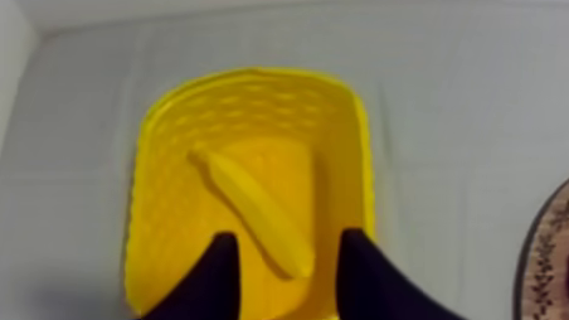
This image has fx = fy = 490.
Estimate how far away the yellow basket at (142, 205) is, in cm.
38.4
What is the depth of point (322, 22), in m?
0.582
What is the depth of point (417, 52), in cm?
55.1
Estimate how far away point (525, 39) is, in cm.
54.6
